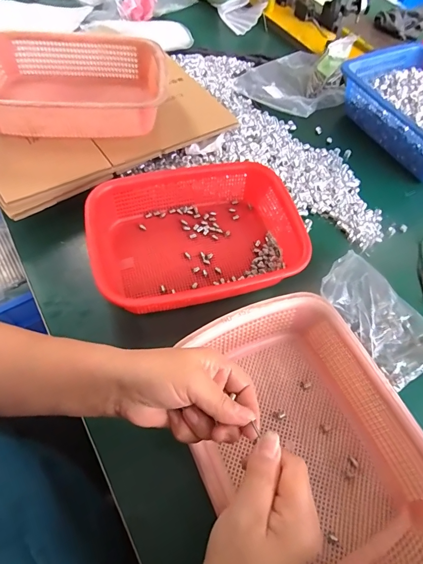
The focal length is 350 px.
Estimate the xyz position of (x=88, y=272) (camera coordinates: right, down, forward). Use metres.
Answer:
(-0.182, -0.014, 0.527)

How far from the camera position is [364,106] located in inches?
27.92

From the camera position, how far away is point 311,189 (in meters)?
0.628

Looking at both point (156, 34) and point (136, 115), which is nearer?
point (136, 115)

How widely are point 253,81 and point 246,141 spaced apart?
7.70 inches

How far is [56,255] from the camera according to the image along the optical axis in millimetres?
539

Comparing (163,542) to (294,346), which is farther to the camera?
(294,346)

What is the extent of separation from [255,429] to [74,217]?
43.1 centimetres

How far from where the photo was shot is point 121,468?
409 mm

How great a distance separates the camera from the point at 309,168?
2.142ft

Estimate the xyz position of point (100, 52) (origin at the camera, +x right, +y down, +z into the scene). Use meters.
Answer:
(-0.199, -0.413, 0.637)

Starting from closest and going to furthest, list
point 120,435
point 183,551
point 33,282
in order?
point 183,551, point 120,435, point 33,282

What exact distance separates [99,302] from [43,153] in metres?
0.259

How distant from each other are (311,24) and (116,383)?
1.052 m

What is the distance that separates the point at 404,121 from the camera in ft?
2.139

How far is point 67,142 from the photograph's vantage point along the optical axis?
56.6cm

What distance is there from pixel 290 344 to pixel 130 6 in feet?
3.032

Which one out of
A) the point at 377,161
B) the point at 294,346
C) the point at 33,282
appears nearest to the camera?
the point at 294,346

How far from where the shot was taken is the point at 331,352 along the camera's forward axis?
0.438 m

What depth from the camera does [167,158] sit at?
2.090 ft

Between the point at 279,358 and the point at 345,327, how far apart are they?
3.76 inches

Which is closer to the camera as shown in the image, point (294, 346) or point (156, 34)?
point (294, 346)

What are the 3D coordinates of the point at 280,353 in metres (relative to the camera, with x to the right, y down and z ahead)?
(0.091, 0.093, 0.466)
